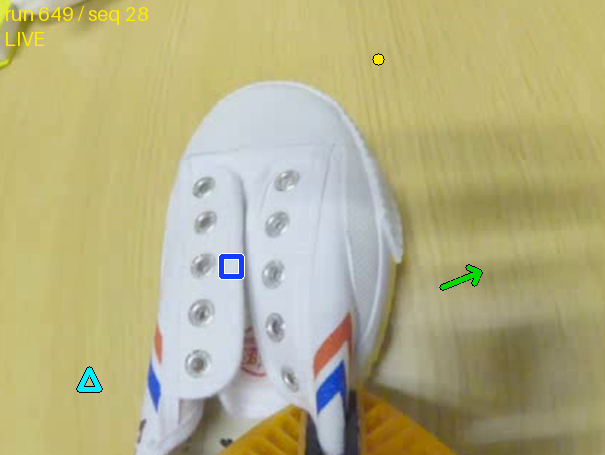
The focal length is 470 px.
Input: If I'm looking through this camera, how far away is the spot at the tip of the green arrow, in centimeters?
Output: Approximately 18.3 cm.
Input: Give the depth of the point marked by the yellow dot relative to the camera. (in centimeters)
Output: Approximately 23.8 cm.
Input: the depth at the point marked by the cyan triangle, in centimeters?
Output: Approximately 21.5 cm.
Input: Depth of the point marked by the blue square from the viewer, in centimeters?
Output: Approximately 15.3 cm.
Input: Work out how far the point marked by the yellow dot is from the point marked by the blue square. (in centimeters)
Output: Approximately 15.9 cm.
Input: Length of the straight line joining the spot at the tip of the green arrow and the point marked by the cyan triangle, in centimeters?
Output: Approximately 19.8 cm.
